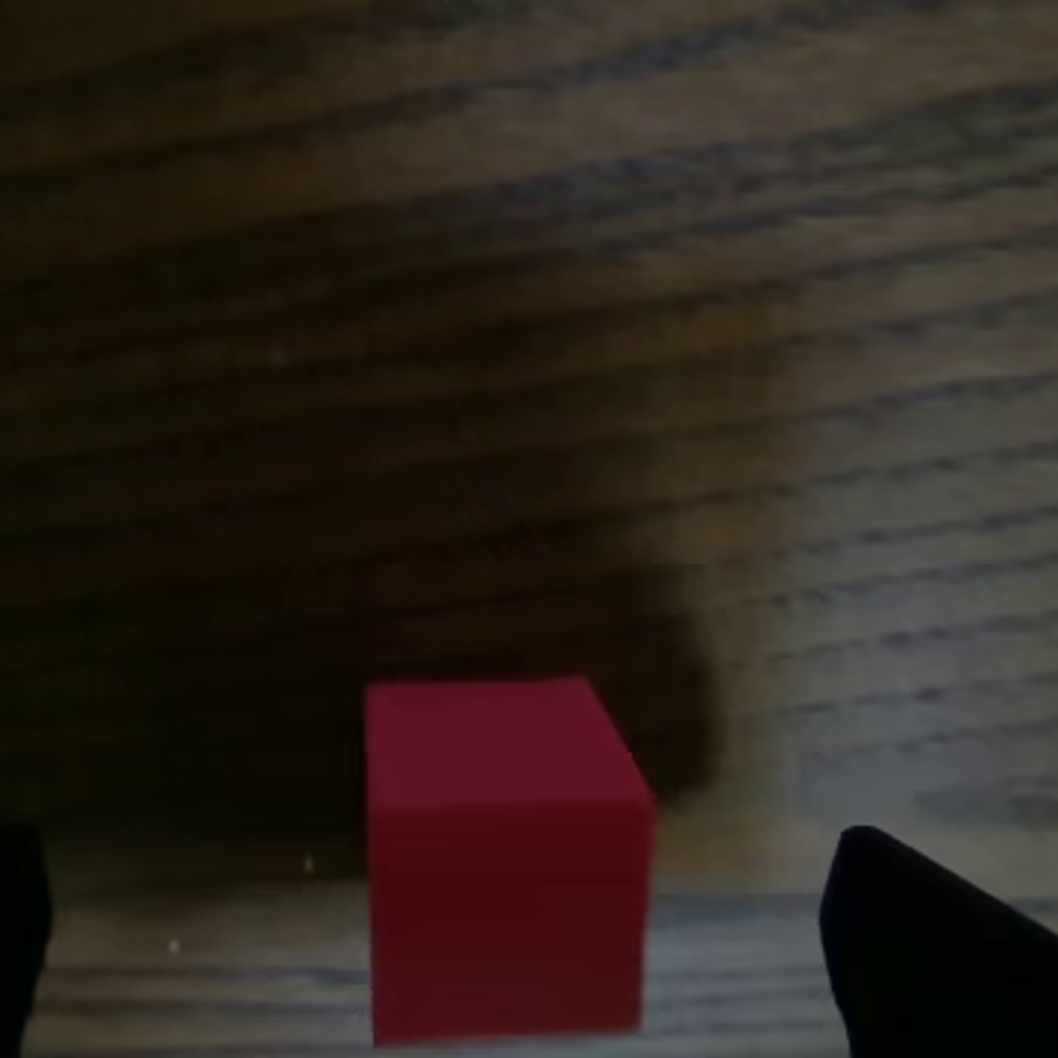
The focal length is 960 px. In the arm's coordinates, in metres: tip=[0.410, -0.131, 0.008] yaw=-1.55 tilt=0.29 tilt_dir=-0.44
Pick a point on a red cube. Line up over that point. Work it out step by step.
Red cube: at (506, 862)
Spot straight below the gripper: (425, 884)
Offset right in the image ≈ 0.006 m
Offset up in the image ≈ 0.009 m
Image right, in the arm's axes = (cos(yaw), sin(yaw)) = (cos(-1.55), sin(-1.55)) = (0.021, -1.000)
Image up, in the arm's axes = (-sin(yaw), cos(yaw)) = (1.000, 0.021)
Move = offset right × image right + offset up × image up = 0.006 × (0.021, -1.000) + 0.009 × (1.000, 0.021) = (0.009, -0.006) m
Target = tip + move = (0.410, -0.131) + (0.009, -0.006) = (0.419, -0.137) m
Distance to move = √(0.009² + (-0.006)²) = 0.011 m
Lined up before the move (within 0.02 m)? 0.011 < 0.02, so yes
